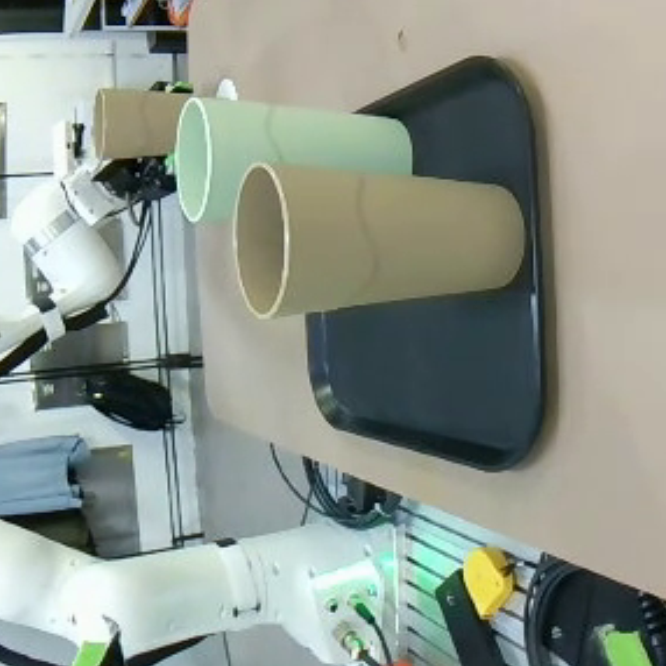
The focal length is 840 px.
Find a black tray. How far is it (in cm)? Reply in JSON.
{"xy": [438, 376], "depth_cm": 60.2}
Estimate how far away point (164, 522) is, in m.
4.44
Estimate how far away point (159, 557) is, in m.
0.96
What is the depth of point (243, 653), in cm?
433.2
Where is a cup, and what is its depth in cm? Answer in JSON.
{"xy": [324, 236], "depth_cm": 42.4}
